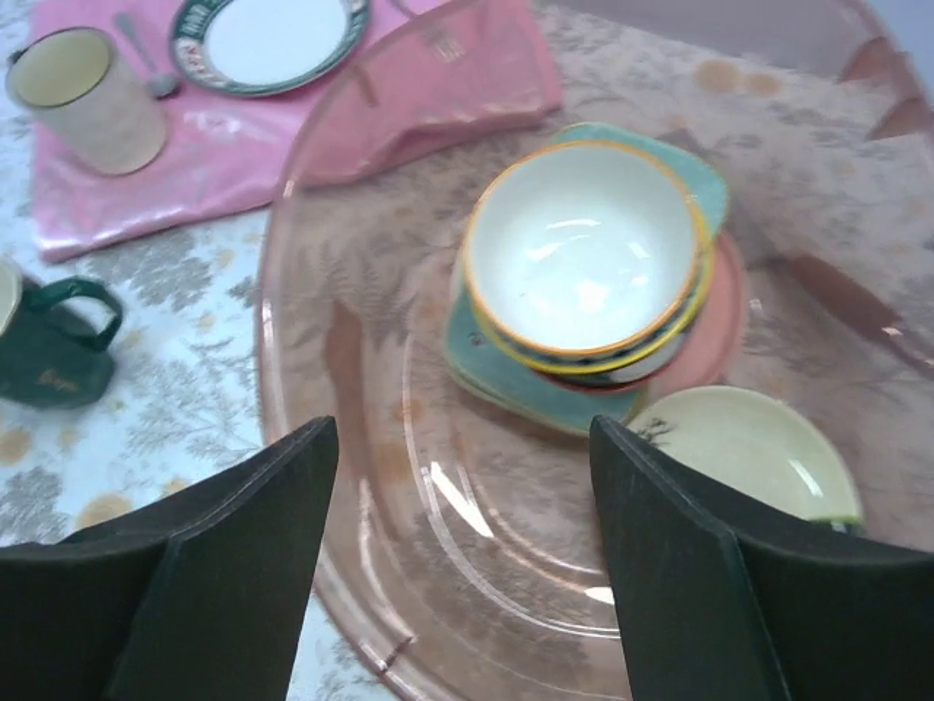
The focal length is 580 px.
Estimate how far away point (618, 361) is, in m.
0.269
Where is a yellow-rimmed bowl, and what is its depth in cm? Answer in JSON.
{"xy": [581, 249], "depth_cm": 28.9}
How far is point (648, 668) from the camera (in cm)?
10.1
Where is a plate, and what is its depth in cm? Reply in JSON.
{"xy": [235, 47], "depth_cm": 56.2}
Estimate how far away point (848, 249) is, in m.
0.426
